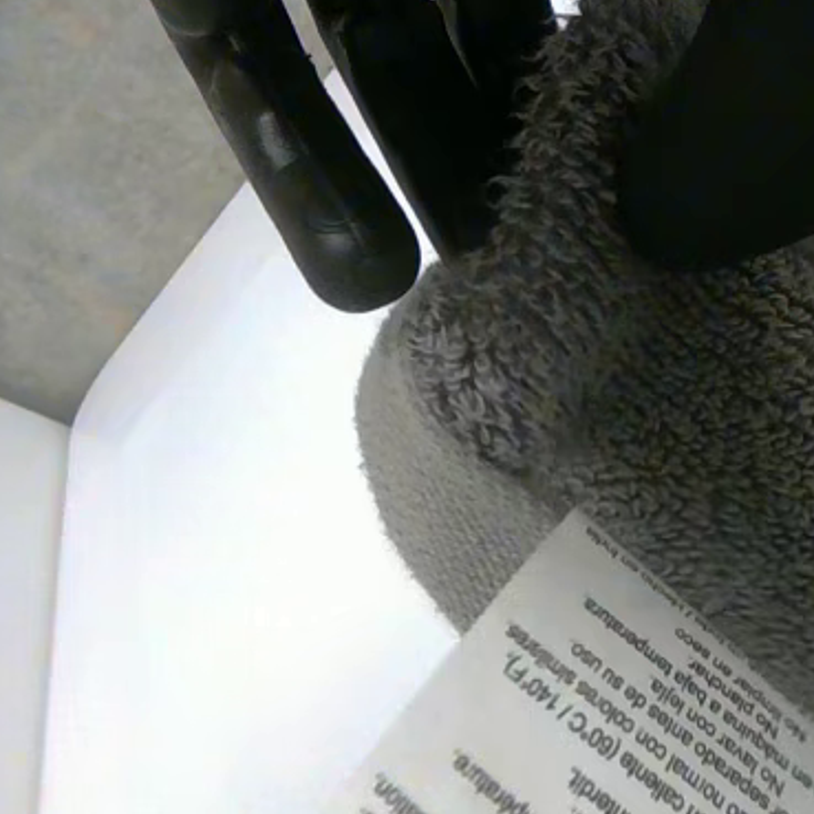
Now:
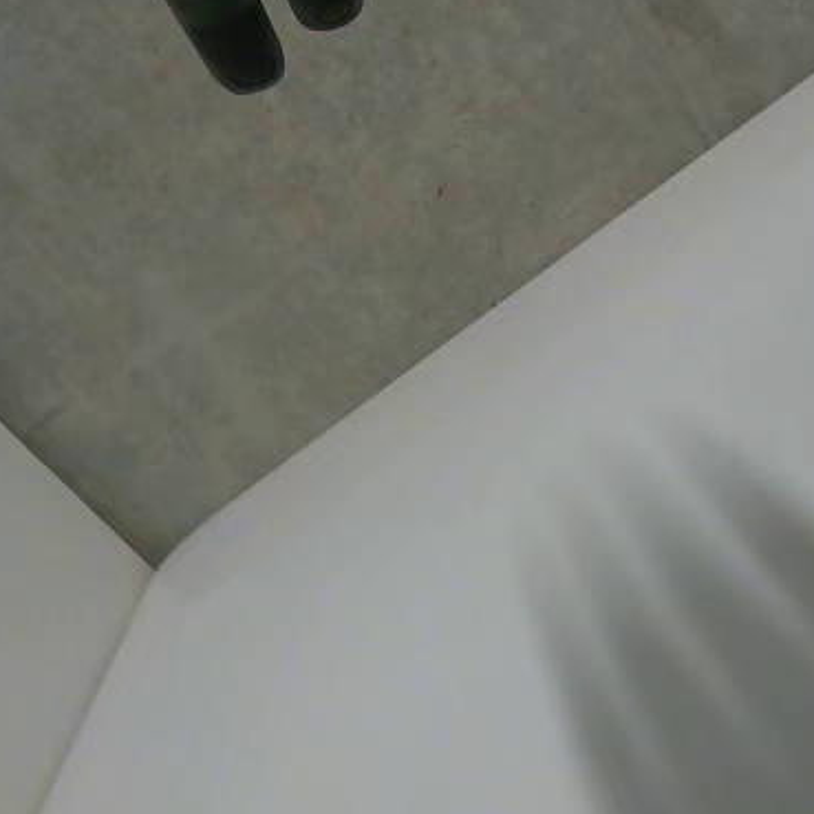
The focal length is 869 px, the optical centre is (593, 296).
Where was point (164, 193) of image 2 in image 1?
out of view
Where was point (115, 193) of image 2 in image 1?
out of view
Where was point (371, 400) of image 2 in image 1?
[234, 200]
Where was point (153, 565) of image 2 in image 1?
[67, 422]
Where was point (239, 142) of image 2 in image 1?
out of view
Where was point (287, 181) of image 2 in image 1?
out of view
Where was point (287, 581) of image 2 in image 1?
[211, 391]
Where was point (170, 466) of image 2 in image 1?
[43, 322]
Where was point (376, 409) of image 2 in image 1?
[242, 206]
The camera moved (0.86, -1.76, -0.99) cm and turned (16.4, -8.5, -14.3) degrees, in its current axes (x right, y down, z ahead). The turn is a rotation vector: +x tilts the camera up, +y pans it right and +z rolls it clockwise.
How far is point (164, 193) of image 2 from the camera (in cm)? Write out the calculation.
Match in image 1: out of view, so can't triangulate
Depth ≈ 62.7 cm
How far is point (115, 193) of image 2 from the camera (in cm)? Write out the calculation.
Match in image 1: out of view, so can't triangulate
Depth ≈ 62.0 cm
